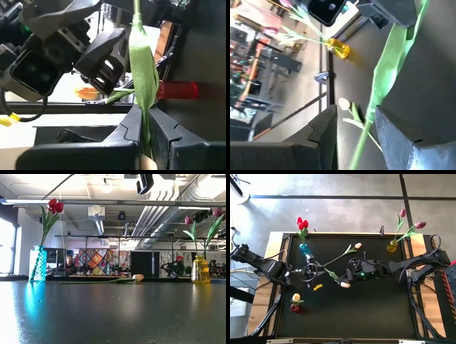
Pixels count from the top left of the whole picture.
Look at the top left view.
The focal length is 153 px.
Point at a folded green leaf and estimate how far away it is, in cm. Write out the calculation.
Pixel: (143, 80)
Edge pixels: (132, 80), (159, 77)
Size in the image = sqrt((159 - 132)^2 + (80 - 77)^2) = 27 px
Real size ≈ 1.8 cm
Distance from the camera = focal length * real size / size in the image = 153 * 1.8 / 27 = 10.2 cm
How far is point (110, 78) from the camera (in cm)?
22.6
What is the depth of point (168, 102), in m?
0.576
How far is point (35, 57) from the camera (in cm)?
17.8
